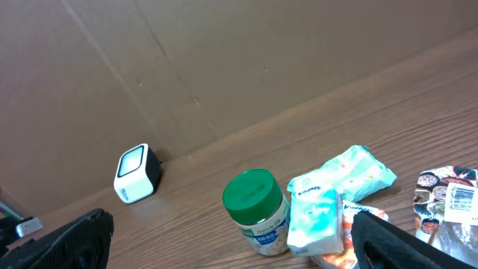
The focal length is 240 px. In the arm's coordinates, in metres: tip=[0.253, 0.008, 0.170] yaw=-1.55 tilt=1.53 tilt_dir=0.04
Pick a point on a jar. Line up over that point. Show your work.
Jar: pixel (255, 200)
Spot straight below the gripper: below the picture
Gap right in the picture ≈ -0.029 m
Gap up in the picture ≈ 0.126 m
Picture right, in the arm's axes = (cos(yaw), sin(yaw)) = (cos(-1.55), sin(-1.55)) = (0.021, -1.000)
Picture up, in the arm's axes = (-sin(yaw), cos(yaw)) = (1.000, 0.021)
Move = gap right × picture right + gap up × picture up = -0.029 × (0.021, -1.000) + 0.126 × (1.000, 0.021) = (0.125, 0.032) m
Target = tip + move = (0.253, 0.008) + (0.125, 0.032) = (0.378, 0.040) m
Length of the move = √(0.125² + 0.032²) = 0.129 m
Lined up already (within 0.02 m)? 0.129 ≥ 0.02, so no
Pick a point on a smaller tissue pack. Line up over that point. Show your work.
Smaller tissue pack: pixel (354, 172)
Spot straight below the gripper: below the picture
Gap right in the picture ≈ 0.084 m
Gap up in the picture ≈ 0.175 m
Picture right, in the arm's axes = (cos(yaw), sin(yaw)) = (cos(-1.55), sin(-1.55)) = (0.021, -1.000)
Picture up, in the arm's axes = (-sin(yaw), cos(yaw)) = (1.000, 0.021)
Move = gap right × picture right + gap up × picture up = 0.084 × (0.021, -1.000) + 0.175 × (1.000, 0.021) = (0.177, -0.080) m
Target = tip + move = (0.253, 0.008) + (0.177, -0.080) = (0.430, -0.072) m
Length of the move = √(0.177² + (-0.080)²) = 0.194 m
Lined up already (within 0.02 m)? 0.194 ≥ 0.02, so no
